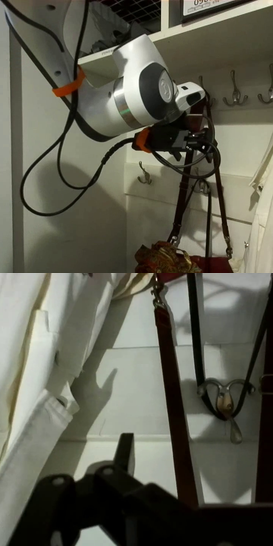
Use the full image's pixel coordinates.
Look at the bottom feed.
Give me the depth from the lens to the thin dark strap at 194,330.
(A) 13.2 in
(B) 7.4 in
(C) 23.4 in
A
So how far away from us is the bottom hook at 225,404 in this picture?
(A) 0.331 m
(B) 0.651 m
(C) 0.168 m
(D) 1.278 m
A
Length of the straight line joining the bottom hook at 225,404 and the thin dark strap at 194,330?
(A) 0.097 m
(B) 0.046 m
A
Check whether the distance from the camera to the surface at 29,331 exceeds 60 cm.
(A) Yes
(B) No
B
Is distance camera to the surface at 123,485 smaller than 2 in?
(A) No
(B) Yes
A
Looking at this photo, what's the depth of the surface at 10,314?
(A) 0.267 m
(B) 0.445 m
A
